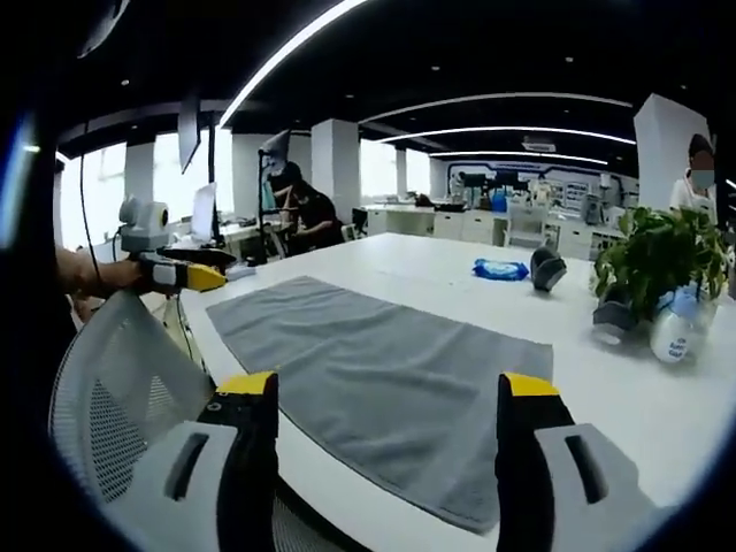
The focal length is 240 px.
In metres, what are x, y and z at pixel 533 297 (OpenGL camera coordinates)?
(0.392, -0.076, -0.541)

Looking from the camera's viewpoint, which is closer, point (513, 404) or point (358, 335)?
point (513, 404)

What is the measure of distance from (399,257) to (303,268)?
368 millimetres

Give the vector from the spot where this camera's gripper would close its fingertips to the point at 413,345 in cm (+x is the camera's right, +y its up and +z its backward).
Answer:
(4.2, -7.5, -26.3)

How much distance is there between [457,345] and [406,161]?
6137mm

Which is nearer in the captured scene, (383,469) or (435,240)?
(383,469)

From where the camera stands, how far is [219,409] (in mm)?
65

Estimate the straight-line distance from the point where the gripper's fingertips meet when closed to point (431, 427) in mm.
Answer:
170

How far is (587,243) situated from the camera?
193.7 cm

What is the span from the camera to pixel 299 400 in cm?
27.2

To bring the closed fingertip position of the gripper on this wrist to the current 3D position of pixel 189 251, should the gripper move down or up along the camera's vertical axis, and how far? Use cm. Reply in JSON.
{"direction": "up", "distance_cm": 8.1}

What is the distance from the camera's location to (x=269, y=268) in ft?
2.786

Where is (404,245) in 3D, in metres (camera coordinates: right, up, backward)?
(0.104, 0.105, -1.130)

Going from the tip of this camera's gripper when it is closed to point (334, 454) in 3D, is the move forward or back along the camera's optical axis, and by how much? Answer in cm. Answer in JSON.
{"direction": "forward", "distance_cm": 6.9}

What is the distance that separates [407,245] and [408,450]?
0.976m

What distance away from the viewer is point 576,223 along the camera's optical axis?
2119mm

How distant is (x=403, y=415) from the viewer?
9.89 inches

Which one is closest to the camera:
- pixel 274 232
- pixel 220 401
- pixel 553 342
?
pixel 220 401

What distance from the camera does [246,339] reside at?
0.399 m

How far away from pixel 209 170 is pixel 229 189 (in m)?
3.900

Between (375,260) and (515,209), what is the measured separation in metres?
2.374

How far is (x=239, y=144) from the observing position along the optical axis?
3829 mm

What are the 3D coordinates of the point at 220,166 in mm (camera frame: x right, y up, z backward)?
(-3106, 1958, -3609)

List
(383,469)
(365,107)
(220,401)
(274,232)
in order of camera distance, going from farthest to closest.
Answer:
(365,107)
(274,232)
(383,469)
(220,401)

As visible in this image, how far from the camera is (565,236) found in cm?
210.8

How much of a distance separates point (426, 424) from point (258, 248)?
2635mm

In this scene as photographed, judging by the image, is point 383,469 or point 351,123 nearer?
point 383,469
